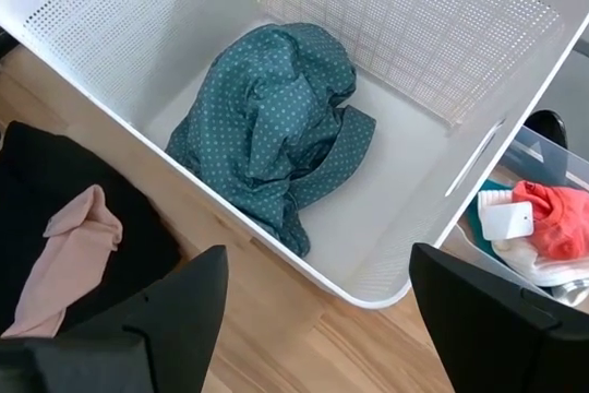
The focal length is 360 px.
### Shift the hand to face the pink cloth @ [67, 257]: how much over and up or down? Round it. Tell me briefly.
9 inches to the left and 5 inches down to line up with the pink cloth @ [67, 257].

### In the direction the gripper is pointing, how far off is the pink cloth @ [67, 257]? Round it. Tell me briefly.
8 inches along the approach axis.

### Please check if the fingers are aligned to the teal-green dotted cloth @ [269, 121] within 2 inches. Answer yes or no.
Yes.

